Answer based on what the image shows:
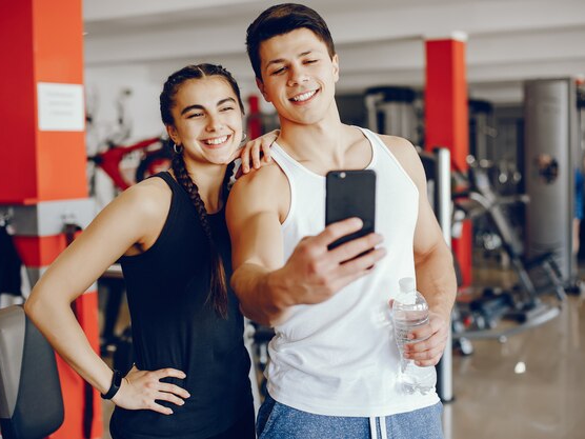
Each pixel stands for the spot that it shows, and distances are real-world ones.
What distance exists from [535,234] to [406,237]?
7.21 m

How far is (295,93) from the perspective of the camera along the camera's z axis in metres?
1.26

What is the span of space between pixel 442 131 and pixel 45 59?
5.19 meters

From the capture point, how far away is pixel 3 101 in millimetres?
3569

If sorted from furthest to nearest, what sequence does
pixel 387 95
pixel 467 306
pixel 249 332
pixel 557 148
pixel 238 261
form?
pixel 387 95
pixel 557 148
pixel 467 306
pixel 249 332
pixel 238 261

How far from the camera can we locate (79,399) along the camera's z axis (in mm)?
3402

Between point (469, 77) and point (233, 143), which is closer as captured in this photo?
point (233, 143)

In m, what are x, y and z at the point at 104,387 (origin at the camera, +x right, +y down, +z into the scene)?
(-0.42, 0.38, 1.55)

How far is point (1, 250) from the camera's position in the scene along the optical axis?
341 cm

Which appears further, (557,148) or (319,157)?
(557,148)

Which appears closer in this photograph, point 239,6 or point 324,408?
point 324,408

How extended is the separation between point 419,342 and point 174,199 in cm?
63

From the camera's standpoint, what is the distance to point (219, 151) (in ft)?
5.20

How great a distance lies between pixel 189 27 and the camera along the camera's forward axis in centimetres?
840

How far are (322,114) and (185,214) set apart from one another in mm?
422

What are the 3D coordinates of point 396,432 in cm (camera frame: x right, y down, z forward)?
(19, 39, 127)

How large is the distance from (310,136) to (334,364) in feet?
1.40

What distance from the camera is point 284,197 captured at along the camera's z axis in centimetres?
123

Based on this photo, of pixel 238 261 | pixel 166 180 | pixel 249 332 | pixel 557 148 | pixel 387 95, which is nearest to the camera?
pixel 238 261

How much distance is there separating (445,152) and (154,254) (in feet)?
9.60

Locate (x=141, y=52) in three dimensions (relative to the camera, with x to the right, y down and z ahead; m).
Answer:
(-1.95, -2.16, 8.92)

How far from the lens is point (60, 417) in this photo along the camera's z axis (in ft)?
5.24

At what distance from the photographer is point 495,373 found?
4808 mm
